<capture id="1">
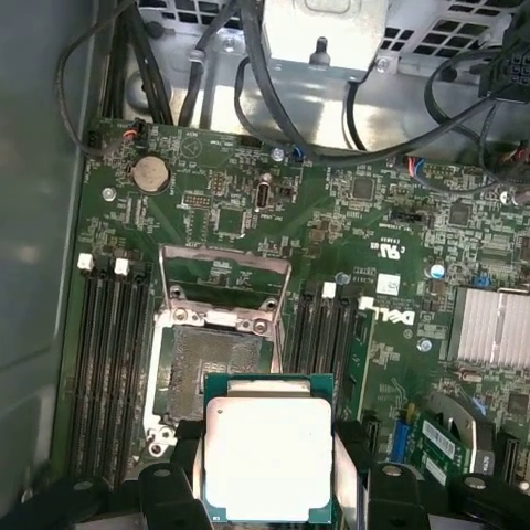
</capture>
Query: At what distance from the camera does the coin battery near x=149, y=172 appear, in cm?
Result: About 25.0 cm
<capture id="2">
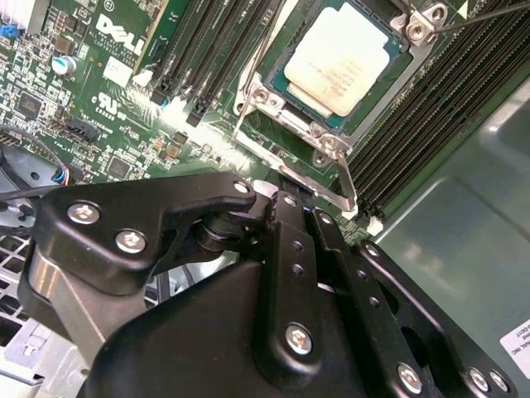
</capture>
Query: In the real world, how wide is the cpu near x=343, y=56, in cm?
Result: About 4.3 cm
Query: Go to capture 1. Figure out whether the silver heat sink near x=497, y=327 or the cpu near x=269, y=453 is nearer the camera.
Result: The cpu
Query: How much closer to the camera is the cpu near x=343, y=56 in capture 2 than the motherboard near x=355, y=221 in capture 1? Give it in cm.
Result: 9.0 cm
